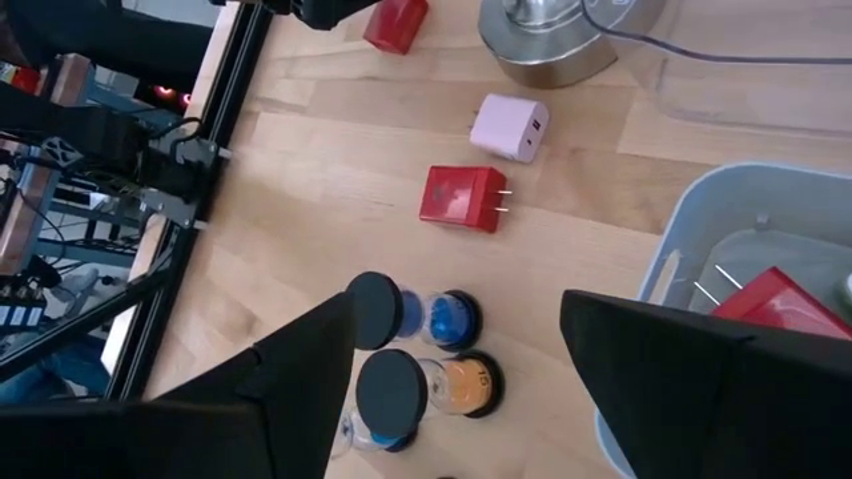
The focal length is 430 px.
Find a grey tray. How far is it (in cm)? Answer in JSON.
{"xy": [692, 268], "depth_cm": 23.0}
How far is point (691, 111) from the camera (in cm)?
26.2
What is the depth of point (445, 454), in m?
0.312
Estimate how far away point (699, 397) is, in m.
0.063
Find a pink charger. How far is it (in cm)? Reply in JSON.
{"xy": [509, 128], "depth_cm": 30.7}
